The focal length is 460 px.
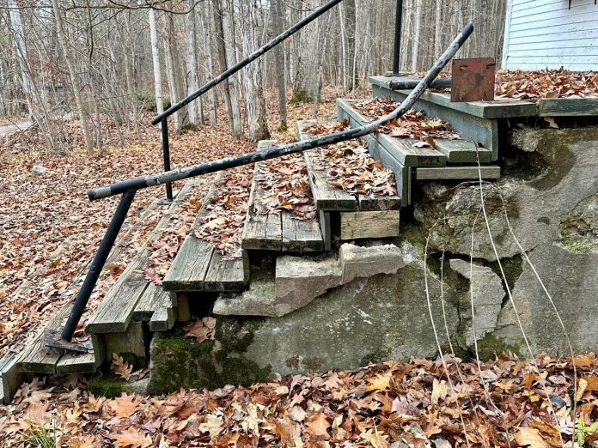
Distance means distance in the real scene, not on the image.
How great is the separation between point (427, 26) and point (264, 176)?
19812 millimetres

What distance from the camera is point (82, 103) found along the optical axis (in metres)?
11.2

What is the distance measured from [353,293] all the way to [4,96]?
2383 cm

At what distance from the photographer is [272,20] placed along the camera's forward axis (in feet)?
38.9

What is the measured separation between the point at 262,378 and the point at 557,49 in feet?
30.3

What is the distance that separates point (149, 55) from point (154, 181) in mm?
29277

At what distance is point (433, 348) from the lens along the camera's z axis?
9.16ft

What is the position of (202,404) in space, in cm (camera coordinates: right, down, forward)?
(-55, 102, 260)

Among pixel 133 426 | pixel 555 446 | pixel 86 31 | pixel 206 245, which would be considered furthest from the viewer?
pixel 86 31

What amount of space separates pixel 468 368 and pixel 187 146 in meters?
10.9

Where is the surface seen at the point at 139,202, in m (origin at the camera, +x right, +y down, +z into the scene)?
(-2.57, -0.35, 7.39)

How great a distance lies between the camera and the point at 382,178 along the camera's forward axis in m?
2.86

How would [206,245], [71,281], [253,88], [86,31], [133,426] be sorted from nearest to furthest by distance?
[133,426], [206,245], [71,281], [253,88], [86,31]

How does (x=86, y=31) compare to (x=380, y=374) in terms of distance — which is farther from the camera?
(x=86, y=31)

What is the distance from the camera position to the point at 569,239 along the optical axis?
105 inches

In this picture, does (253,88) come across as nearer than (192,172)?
No

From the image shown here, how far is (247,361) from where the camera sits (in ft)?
9.05

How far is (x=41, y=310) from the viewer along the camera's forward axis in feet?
13.5

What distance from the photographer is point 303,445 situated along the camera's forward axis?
7.18 feet

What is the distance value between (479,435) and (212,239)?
2.06 meters

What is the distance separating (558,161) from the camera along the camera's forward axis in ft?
8.42

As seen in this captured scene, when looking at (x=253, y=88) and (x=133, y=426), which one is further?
(x=253, y=88)

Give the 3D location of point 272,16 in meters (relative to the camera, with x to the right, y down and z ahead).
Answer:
(-0.67, -5.32, 11.77)
